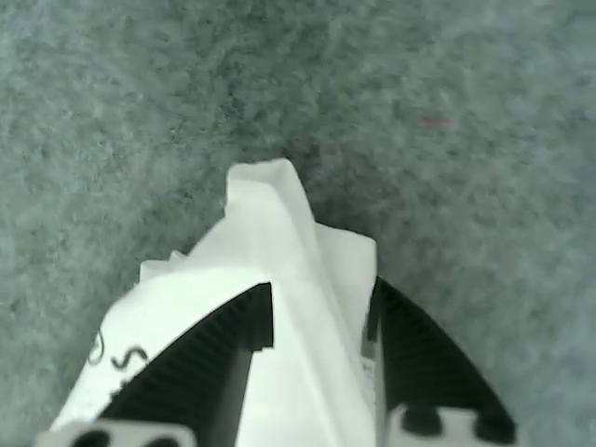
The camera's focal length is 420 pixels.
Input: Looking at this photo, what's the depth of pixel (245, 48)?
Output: 17.0 centimetres.
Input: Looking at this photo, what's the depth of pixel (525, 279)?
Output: 18.3 centimetres.
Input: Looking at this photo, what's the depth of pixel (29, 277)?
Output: 20.1 centimetres.
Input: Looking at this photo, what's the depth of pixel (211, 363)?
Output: 9.6 centimetres.
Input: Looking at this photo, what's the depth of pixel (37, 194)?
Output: 19.1 centimetres.
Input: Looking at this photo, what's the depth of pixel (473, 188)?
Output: 17.6 centimetres.
